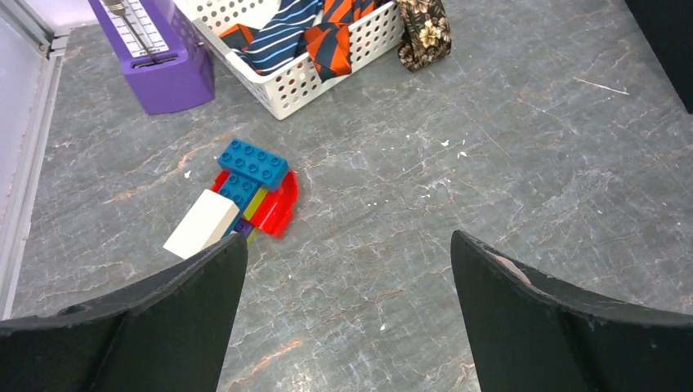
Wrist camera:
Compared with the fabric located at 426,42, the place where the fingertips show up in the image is lower.
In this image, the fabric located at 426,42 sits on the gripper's right.
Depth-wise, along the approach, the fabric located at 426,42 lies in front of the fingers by 0.35 meters.
